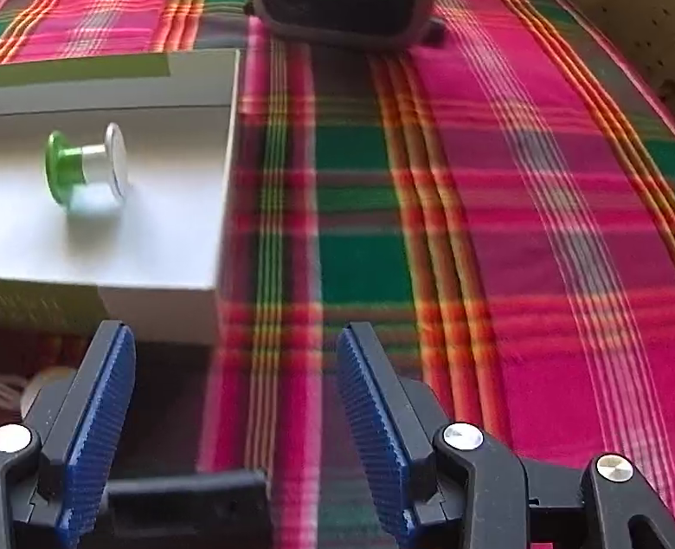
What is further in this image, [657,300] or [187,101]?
[187,101]

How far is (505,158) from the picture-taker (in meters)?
0.263

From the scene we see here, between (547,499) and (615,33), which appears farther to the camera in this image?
(615,33)

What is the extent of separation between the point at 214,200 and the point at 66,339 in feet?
0.289

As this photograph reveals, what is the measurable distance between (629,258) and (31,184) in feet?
0.947

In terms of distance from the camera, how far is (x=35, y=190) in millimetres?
219

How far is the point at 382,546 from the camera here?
15.0 cm

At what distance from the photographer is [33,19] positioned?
0.328 meters

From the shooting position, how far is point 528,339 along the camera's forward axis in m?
0.199

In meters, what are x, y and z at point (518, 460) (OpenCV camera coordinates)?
(0.031, 0.031, 0.081)

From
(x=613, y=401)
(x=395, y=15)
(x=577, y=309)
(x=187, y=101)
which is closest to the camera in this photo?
(x=613, y=401)

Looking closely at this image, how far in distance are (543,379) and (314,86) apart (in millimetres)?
198

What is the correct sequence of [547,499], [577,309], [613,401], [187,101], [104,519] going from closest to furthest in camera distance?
[547,499] → [104,519] → [613,401] → [577,309] → [187,101]

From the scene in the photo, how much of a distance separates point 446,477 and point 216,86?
0.749 ft

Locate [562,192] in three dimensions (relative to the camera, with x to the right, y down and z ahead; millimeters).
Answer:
(116, -37, 251)

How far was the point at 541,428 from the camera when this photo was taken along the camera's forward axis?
0.177 m

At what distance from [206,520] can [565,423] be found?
12.7cm

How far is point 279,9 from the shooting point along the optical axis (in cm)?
29.4

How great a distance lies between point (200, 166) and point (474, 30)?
241 millimetres

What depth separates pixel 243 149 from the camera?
251mm

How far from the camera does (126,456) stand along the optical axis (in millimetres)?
158

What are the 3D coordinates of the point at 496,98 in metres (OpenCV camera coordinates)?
(0.098, -0.101, 0.297)

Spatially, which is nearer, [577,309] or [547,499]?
[547,499]
